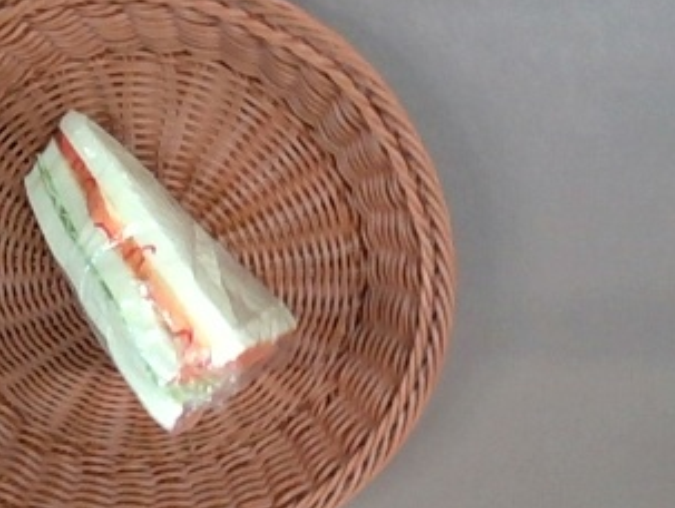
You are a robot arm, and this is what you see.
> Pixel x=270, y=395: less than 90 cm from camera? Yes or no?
yes
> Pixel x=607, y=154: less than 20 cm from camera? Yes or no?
no
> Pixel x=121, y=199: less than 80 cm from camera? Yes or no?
yes
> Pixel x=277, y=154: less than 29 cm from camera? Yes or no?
no
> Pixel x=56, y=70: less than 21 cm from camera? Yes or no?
no
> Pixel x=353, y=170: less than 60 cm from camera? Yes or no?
yes
